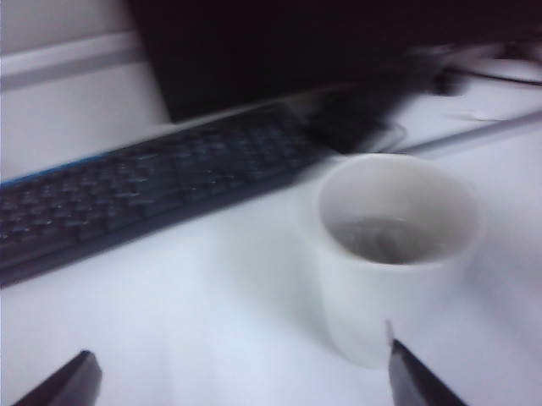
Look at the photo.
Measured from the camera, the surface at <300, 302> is twelve inches away.
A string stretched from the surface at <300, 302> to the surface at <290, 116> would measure nine inches.
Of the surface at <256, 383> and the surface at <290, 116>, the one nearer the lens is the surface at <256, 383>.
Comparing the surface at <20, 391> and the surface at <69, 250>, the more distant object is the surface at <69, 250>.
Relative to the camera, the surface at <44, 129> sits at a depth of nineteen inches.
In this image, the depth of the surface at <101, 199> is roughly fifteen inches.
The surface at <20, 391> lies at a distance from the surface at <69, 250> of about four inches.
